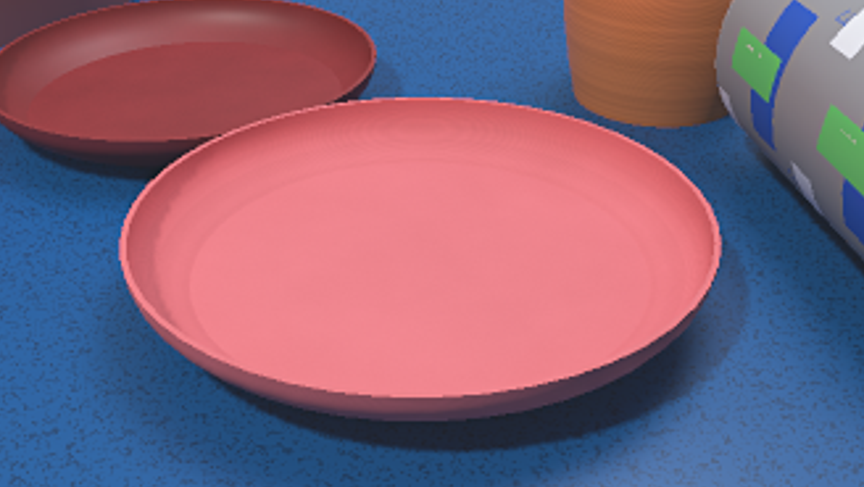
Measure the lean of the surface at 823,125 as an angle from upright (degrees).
7
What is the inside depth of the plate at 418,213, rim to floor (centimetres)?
1.5
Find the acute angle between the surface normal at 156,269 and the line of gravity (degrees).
38
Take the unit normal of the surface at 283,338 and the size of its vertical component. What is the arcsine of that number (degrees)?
90
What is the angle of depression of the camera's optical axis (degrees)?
31
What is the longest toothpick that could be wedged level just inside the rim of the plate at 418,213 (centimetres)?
14.5
